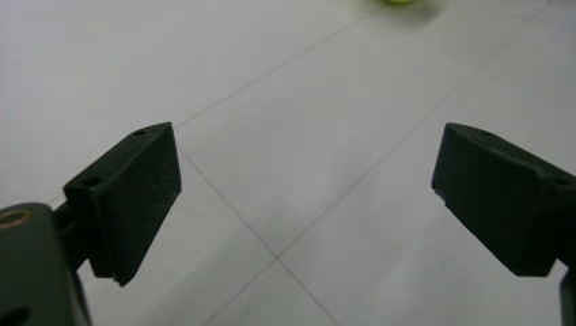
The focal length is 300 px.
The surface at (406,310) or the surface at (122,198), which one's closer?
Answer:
surface at (122,198)
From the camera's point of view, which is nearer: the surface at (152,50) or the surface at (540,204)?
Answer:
surface at (540,204)
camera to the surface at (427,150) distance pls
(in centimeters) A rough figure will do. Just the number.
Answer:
16
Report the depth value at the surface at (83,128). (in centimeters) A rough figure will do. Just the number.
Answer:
17
